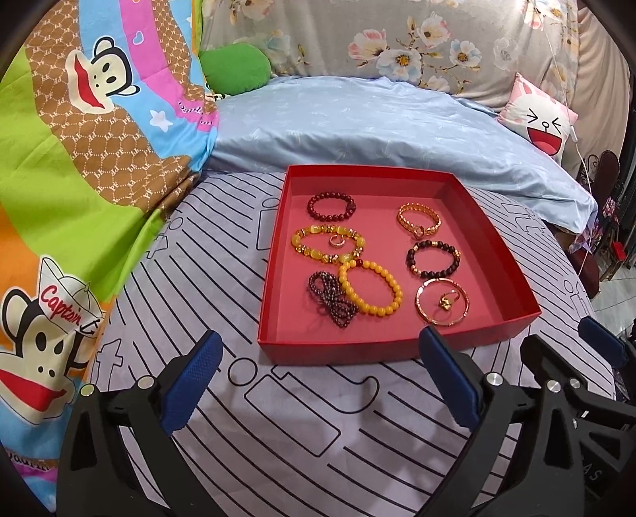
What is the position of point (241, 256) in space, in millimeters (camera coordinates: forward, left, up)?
(262, 85, 2)

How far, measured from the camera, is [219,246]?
10.76 inches

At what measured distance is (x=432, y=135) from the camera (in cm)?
46.6

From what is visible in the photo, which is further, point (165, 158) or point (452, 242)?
point (165, 158)

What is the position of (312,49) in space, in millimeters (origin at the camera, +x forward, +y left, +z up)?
(811, 27, 950)

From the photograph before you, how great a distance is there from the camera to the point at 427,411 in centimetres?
15.2

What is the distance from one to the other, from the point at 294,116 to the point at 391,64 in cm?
78.6

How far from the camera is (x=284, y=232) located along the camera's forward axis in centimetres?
26.7

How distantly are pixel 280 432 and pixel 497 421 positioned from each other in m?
0.15

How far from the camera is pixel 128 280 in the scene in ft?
0.77

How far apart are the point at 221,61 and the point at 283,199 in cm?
92.4

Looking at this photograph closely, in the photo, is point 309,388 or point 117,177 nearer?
point 309,388

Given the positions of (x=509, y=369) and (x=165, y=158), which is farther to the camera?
(x=165, y=158)

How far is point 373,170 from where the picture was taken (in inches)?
12.10

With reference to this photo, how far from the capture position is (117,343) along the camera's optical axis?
179mm

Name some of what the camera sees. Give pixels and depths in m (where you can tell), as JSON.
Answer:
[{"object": "cartoon monkey blanket", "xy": [80, 159]}, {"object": "rabbit pillow", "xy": [540, 119]}, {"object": "dark bead string", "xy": [332, 300]}, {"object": "thin gold bangle", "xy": [442, 302]}, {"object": "light blue quilt", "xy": [378, 123], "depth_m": 0.485}, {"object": "small ring", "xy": [338, 241]}]

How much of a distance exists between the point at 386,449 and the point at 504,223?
360 mm

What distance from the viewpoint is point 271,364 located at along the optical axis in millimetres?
183
